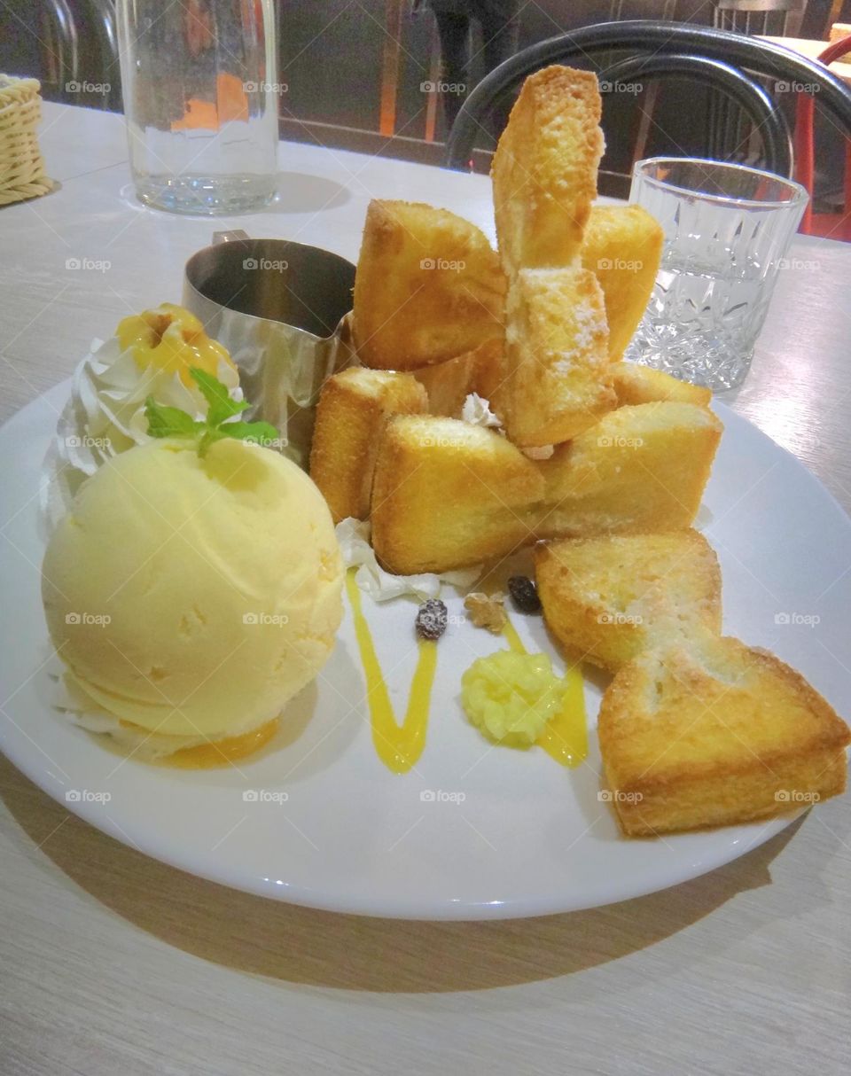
(1) What's your best estimate of how long the clear glass tumbler at pixel <711, 265> is?
Solution: 79 mm
(2) Looking at this photo, what's the depth of the clear glass tumbler at pixel <711, 265>?
Solution: 450 mm
(3) Who is nearer to the camera, the mint leaf sprig or the stainless steel creamer pitcher at pixel <276, 324>?
Solution: the mint leaf sprig
(4) Give me a length estimate for the stainless steel creamer pitcher at pixel <276, 324>.
Solution: 73 mm
(5) Any idea how wide the scoop of mango ice cream is?
Solution: 64 mm
